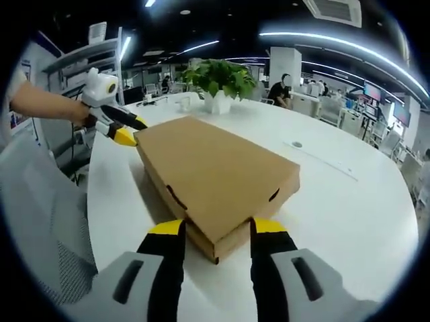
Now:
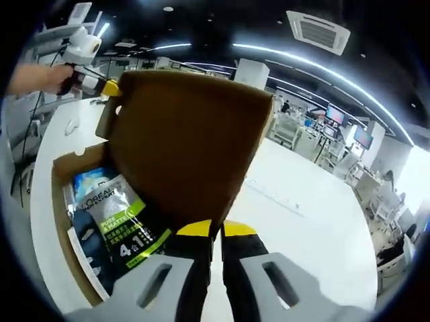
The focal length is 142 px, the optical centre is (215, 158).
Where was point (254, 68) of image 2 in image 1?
[287, 55]
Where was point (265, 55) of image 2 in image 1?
[293, 39]
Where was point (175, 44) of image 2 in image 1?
[203, 44]
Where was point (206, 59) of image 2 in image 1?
[237, 53]
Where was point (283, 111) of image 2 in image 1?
[324, 94]
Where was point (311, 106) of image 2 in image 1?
[349, 86]
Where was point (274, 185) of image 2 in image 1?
[327, 153]
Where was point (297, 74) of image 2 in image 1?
[328, 54]
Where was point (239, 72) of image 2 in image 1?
[273, 61]
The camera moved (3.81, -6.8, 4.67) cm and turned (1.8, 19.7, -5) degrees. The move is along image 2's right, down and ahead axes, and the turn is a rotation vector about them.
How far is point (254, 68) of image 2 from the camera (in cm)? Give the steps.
Same point in image 1: (287, 55)
Lens distortion: too large to triangulate
Depth: about 456.3 cm
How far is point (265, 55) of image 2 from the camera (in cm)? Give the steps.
Same point in image 1: (293, 39)
Lens distortion: too large to triangulate
Depth: about 366.4 cm
